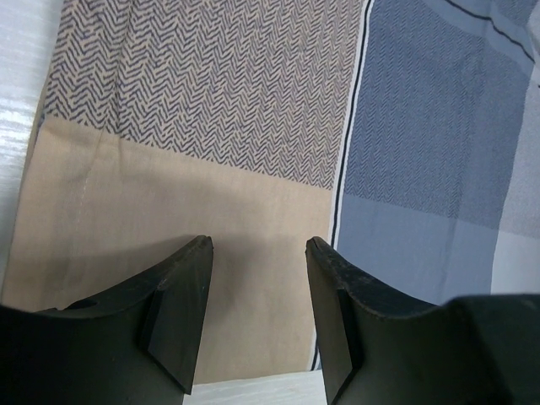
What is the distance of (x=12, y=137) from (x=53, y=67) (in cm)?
2.9

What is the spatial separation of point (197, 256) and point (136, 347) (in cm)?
5.4

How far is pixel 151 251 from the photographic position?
13.5cm

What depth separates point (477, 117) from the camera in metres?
0.271

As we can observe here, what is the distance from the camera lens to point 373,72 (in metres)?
0.203

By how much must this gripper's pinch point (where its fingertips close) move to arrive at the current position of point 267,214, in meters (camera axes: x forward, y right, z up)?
(0.017, 0.003, 0.013)

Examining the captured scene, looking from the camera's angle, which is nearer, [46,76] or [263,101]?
[46,76]

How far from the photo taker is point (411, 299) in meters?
0.078

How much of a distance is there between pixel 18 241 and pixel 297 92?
13.8 cm

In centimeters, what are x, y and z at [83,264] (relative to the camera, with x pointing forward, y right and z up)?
(12.1, -7.0, -2.1)

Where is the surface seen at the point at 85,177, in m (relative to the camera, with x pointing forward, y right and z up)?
(0.121, -0.069, 0.011)

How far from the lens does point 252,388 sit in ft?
0.562

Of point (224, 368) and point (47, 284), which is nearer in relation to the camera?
point (47, 284)

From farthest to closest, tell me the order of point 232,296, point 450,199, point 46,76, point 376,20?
point 450,199, point 376,20, point 232,296, point 46,76

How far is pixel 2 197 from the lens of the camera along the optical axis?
111 mm

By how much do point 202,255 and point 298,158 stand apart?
76 mm

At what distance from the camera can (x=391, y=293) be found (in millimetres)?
84

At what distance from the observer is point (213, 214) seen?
0.150 metres

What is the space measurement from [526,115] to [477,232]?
0.142 meters

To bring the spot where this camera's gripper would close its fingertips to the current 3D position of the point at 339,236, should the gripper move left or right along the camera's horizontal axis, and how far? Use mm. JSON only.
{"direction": "right", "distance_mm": 46}

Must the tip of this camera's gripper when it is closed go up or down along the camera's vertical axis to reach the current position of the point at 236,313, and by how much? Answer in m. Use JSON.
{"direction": "down", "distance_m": 0.035}

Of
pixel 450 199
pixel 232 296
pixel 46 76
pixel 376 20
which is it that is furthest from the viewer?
pixel 450 199

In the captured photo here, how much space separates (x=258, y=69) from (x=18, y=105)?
3.88 inches

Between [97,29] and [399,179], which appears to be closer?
[97,29]

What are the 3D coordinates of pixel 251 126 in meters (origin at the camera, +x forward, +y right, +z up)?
(0.159, -0.010, 0.039)

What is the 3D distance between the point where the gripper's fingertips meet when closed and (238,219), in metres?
0.017

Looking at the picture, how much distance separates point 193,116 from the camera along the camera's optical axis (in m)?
0.143
